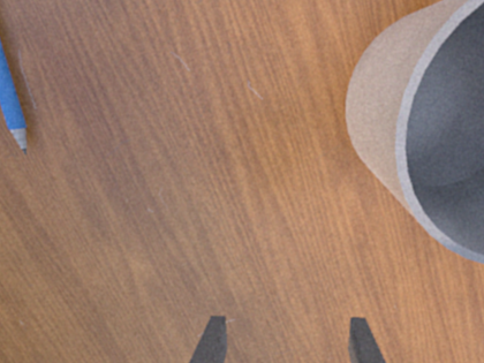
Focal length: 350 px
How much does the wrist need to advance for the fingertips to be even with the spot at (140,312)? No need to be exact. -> 9 cm
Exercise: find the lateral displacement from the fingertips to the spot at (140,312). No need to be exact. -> Left: 9 cm
